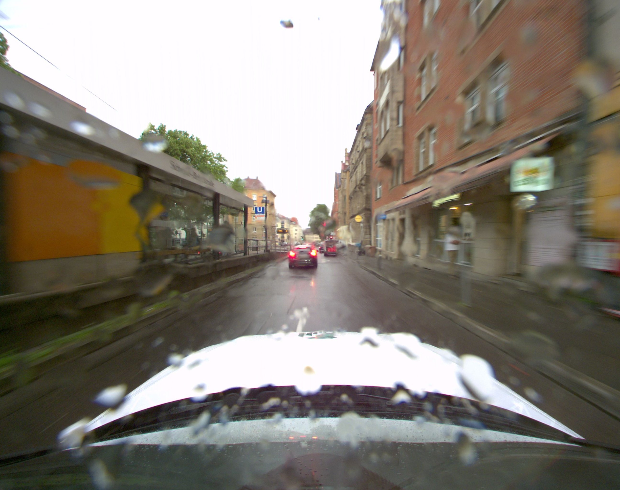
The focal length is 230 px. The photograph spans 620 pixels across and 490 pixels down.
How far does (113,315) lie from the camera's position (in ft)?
14.0

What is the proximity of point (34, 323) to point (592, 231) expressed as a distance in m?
8.90

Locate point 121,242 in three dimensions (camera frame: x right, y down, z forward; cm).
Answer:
(-375, -3, 451)

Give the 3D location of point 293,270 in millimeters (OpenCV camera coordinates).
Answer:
(-1235, 1525, 13628)

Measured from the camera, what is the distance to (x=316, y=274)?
38.9 ft

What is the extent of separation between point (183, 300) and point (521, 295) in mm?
8255

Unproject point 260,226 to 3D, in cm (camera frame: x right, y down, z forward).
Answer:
(-1802, -565, 7713)

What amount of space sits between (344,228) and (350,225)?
1.20 meters

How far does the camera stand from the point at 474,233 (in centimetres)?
758

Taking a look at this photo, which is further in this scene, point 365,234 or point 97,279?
point 365,234

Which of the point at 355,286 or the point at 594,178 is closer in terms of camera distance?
the point at 594,178

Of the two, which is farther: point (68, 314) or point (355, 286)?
point (355, 286)

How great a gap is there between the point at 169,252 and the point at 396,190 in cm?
1372

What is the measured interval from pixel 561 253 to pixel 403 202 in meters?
7.86

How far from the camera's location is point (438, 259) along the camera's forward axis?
10550 mm

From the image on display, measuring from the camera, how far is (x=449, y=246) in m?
8.35

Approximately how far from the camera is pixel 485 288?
6.44 metres

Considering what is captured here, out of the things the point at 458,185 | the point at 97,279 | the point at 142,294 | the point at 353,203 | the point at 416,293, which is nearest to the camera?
the point at 97,279

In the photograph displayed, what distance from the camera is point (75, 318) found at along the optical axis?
3597 mm

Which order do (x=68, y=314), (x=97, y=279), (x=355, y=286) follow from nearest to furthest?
1. (x=68, y=314)
2. (x=97, y=279)
3. (x=355, y=286)

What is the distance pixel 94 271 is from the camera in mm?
3977

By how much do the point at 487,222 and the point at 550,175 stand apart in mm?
2153

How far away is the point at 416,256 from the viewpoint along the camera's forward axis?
12435mm
